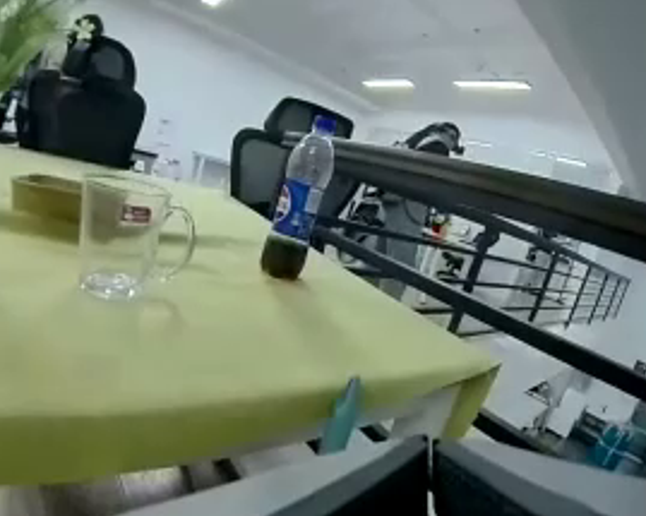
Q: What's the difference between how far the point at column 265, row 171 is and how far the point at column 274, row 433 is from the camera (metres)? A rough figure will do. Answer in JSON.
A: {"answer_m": 1.11}
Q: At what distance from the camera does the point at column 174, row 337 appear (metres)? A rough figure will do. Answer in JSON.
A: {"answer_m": 0.30}
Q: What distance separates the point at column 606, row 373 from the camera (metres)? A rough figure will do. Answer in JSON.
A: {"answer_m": 0.39}
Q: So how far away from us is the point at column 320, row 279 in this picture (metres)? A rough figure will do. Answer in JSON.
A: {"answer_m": 0.59}
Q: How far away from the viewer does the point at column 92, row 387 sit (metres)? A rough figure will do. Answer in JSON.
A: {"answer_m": 0.21}
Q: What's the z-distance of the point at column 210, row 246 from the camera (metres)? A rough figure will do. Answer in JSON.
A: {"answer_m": 0.59}
